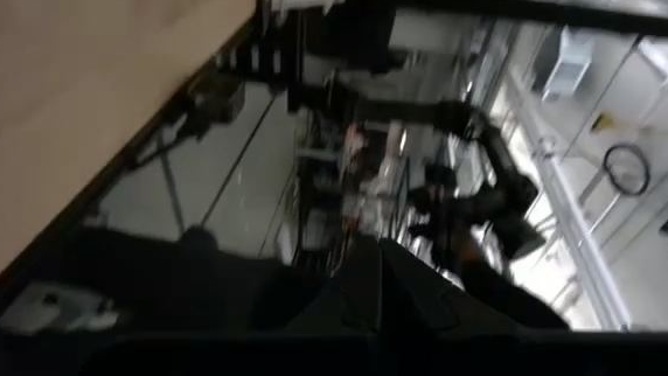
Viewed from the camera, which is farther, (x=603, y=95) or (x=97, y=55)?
(x=603, y=95)

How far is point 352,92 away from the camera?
34.28 inches

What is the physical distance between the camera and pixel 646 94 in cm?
270.2

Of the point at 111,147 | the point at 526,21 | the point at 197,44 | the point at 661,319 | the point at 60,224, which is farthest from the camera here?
the point at 661,319

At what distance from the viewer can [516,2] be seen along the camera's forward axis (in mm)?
668

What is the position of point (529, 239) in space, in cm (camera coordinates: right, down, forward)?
(32.5, 8.7, 61.7)

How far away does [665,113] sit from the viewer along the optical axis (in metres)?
2.527

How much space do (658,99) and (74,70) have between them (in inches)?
135.33

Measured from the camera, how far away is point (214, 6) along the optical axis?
1.373 ft

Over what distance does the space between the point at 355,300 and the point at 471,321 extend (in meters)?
0.020

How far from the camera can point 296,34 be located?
0.777 metres

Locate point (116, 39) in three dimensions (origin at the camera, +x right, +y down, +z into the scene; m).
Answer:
(-0.155, -0.106, 0.272)

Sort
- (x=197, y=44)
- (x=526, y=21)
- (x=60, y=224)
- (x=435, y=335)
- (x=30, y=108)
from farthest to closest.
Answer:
(x=526, y=21) → (x=197, y=44) → (x=60, y=224) → (x=30, y=108) → (x=435, y=335)

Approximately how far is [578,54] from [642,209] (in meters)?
1.555

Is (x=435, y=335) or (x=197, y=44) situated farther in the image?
(x=197, y=44)

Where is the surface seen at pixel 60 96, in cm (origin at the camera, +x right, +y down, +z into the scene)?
(-16.6, -5.6, 23.2)

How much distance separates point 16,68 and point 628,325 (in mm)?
3254

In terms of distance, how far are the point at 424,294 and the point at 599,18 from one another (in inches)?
31.86

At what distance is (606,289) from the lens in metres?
2.659

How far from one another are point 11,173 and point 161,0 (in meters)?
0.188

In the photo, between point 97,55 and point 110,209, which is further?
point 110,209

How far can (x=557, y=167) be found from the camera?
3.387 metres

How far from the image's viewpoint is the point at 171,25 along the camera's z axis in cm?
33.9
